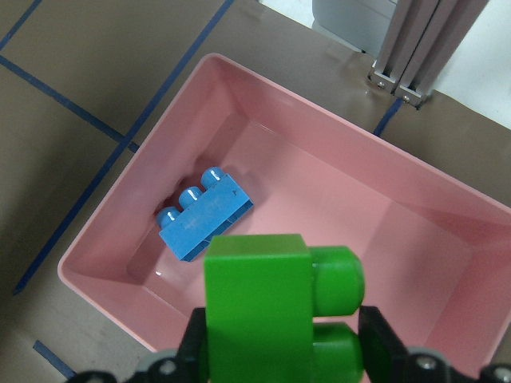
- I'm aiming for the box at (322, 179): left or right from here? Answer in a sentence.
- In this image, the box at (322, 179) sits on the gripper's right.
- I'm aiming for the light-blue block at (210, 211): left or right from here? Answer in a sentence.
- In this image, the light-blue block at (210, 211) sits on the gripper's left.
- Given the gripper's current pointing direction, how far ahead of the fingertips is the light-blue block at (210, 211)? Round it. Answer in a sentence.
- Counting only the direction the gripper points, the light-blue block at (210, 211) is ahead of the jaw tips by 22 cm.
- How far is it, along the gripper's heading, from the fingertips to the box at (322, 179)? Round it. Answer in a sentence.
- The approach-axis offset between the TCP and the box at (322, 179) is 25 cm.
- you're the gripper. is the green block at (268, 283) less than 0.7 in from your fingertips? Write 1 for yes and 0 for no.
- 0
